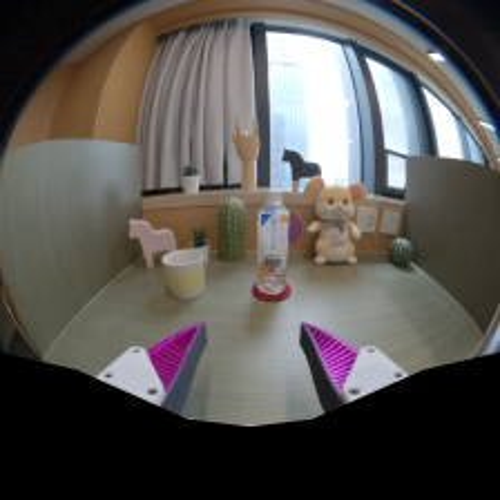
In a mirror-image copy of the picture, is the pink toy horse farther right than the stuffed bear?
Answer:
Yes.
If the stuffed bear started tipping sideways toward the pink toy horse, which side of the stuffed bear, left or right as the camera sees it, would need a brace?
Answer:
Left.
